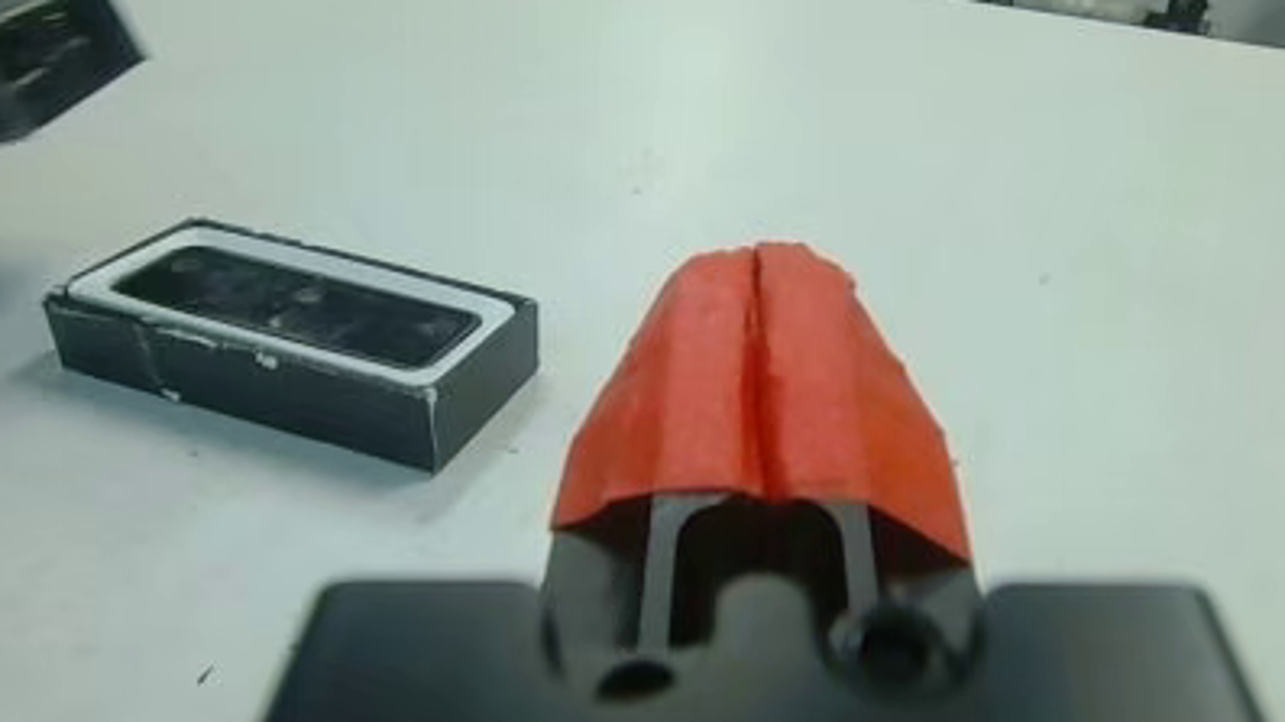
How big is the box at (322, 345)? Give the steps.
Physical size ≈ 10.7 cm
Edge pixels: (67, 283), (513, 392)
Size in the image = √((513 − 67)² + (392 − 283)²) = 459 px
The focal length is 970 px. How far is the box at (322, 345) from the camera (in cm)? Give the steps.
Distance = focal length × physical size ÷ size in the image = 970 × 10.7 ÷ 459 = 22.6 cm
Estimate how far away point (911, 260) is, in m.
0.319
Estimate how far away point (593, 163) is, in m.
0.364
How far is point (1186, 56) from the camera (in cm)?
55.2
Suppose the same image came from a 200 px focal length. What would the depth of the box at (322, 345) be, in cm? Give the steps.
Distance = focal length × physical size ÷ size in the image = 200 × 10.7 ÷ 459 = 4.7 cm
